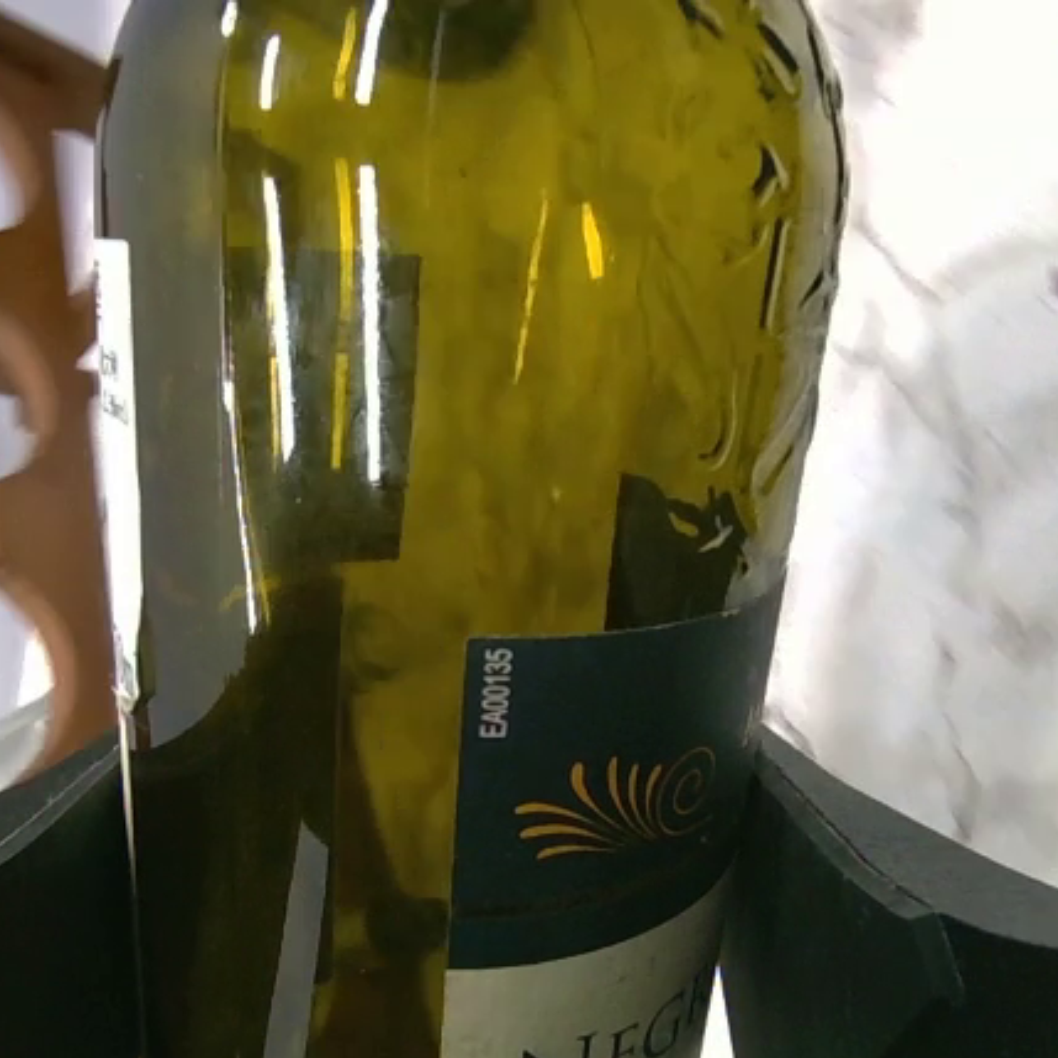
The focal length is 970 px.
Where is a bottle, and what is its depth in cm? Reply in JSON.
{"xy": [464, 277], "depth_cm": 7.0}
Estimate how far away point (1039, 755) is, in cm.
23.4
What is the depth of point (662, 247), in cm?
7.2
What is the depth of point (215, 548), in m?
0.079
